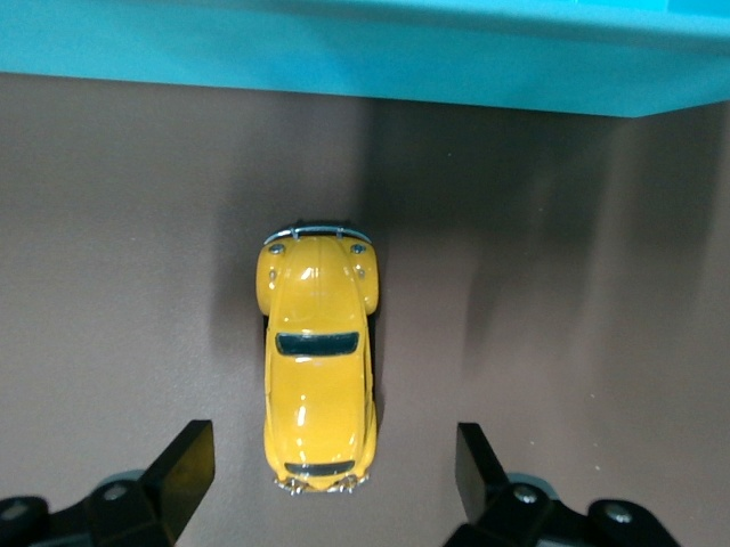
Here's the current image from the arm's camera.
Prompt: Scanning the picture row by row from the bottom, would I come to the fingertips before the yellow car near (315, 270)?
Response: yes

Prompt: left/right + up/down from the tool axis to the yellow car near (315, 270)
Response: left by 0.9 cm and up by 6.1 cm

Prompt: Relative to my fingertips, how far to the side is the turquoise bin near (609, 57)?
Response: right by 7.6 cm

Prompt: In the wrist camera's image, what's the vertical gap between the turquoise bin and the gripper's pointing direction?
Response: up by 12.3 cm

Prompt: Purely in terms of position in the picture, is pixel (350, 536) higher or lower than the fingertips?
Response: lower

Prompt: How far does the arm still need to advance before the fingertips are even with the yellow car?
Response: around 0.7 cm

